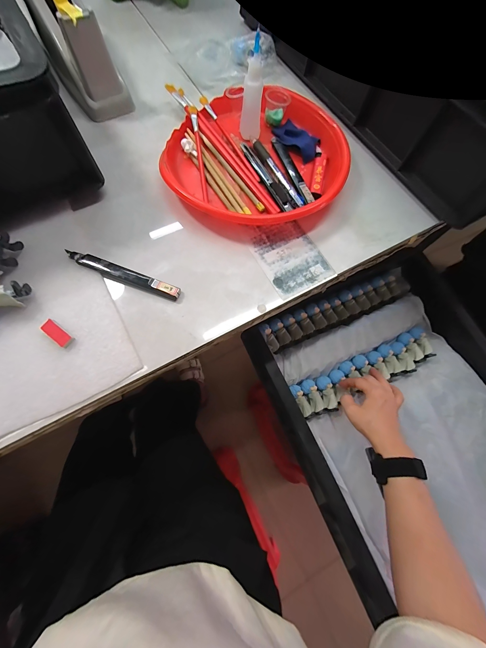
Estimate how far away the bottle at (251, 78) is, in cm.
32.7
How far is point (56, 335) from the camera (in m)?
0.255
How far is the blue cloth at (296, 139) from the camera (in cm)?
37.1
